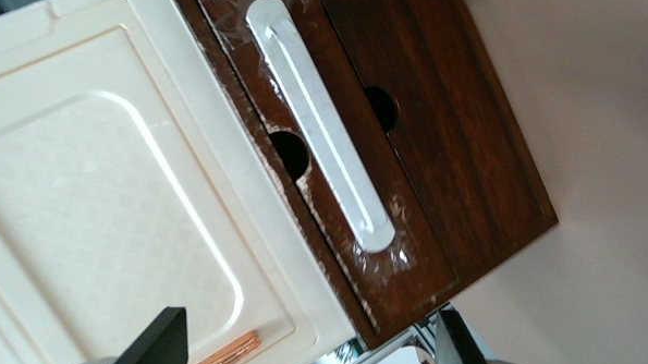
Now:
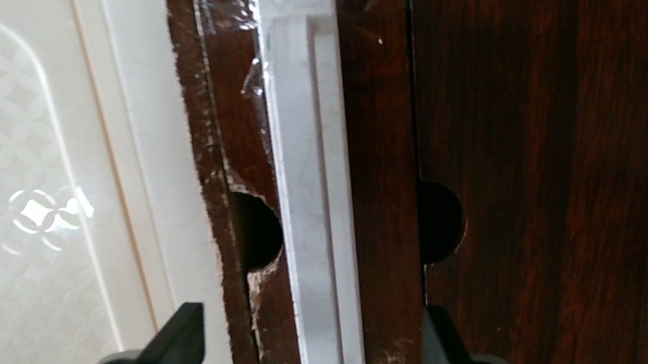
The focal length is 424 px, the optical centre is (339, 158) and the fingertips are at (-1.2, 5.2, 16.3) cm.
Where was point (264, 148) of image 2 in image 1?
[280, 100]
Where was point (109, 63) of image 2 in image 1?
[174, 92]
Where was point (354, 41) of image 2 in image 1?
[304, 29]
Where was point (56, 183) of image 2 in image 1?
[159, 181]
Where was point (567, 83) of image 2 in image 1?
[410, 11]
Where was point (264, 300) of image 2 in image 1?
[312, 190]
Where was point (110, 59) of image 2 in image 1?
[174, 89]
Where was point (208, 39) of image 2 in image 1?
[231, 53]
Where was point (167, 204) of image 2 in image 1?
[233, 163]
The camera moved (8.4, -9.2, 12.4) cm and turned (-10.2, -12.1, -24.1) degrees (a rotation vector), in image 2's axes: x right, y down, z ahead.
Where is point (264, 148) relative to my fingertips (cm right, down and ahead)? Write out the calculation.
Match in image 1: (280, 100)
Lens distortion: small
Corrected for the turn = (280, 100) rotated by (10.2, 12.1, 24.1) degrees = (413, 21)
Disparity in x = 413 − 264 = 149 px
Pixels from centre = 413 − 339 = 74 px
Depth = (focal length × move right − pixels from centre × move ahead) ÷ disparity = (424 × 8.4 − 74 × 12.4) ÷ 149 = (3561.6 − 917.6) ÷ 149 = 2644 ÷ 149 = 17.7 cm
Right of the camera = (x − centre x) × depth ÷ focal length = (264 − 339) × 17.7 ÷ 424 = -3.1 cm
Down from the camera = (y − centre y) × depth ÷ focal length = (148 − 158) × 17.7 ÷ 424 = -0.4 cm
From the fingertips = (right, down, depth) − fingertips = (-3.1, -0.4, 17.7) − (-1.2, 5.2, 16.3) = (-1.9, -5.6, 1.4) cm
Is that point where the fingertips would close? no
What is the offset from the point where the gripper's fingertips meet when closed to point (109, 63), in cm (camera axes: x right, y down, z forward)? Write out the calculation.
Match in image 1: (174, 92)
Lens distortion: small
Corrected for the turn = (174, 92) rotated by (10.2, 12.1, 24.1) degrees = (319, -26)
Disparity in x = 319 − 109 = 210 px
Pixels from centre = 319 − 339 = -20 px
Depth = (focal length × move right − pixels from centre × move ahead) ÷ disparity = (424 × 8.4 − (-20) × 12.4) ÷ 210 = (3561.6 − (-248)) ÷ 210 = 3809.6 ÷ 210 = 18.1 cm
Right of the camera = (x − centre x) × depth ÷ focal length = (109 − 339) × 18.1 ÷ 424 = -9.8 cm
Down from the camera = (y − centre y) × depth ÷ focal length = (63 − 158) × 18.1 ÷ 424 = -4.1 cm
From the fingertips = (right, down, depth) − fingertips = (-9.8, -4.1, 18.1) − (-1.2, 5.2, 16.3) = (-8.6, -9.3, 1.8) cm
Is that point where the fingertips would close? no
